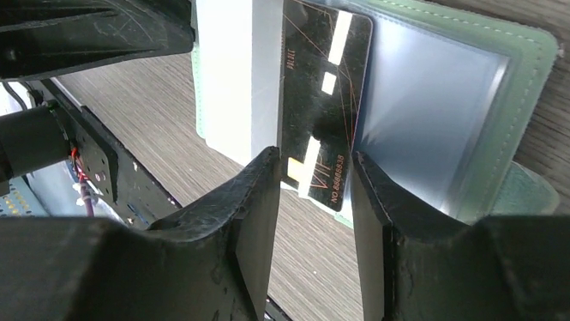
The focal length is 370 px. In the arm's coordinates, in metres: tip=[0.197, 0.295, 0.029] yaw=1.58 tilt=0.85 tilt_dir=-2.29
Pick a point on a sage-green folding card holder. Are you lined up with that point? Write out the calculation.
Sage-green folding card holder: pixel (525, 44)
Where the gripper would land if lowered straight down: (323, 153)
Error right in the picture ≈ 0.065 m
Error up in the picture ≈ 0.052 m
Picture right, in the arm's axes = (cos(yaw), sin(yaw)) = (cos(1.58), sin(1.58)) = (-0.009, 1.000)
Picture up, in the arm's axes = (-sin(yaw), cos(yaw)) = (-1.000, -0.009)
Move = error right × picture right + error up × picture up = 0.065 × (-0.009, 1.000) + 0.052 × (-1.000, -0.009) = (-0.053, 0.065) m
New position = tip + move = (0.197, 0.295) + (-0.053, 0.065) = (0.144, 0.360) m
Length of the move = √((-0.053)² + 0.065²) = 0.084 m
Lined up (within 0.02 m)? 0.084 ≥ 0.02, so no
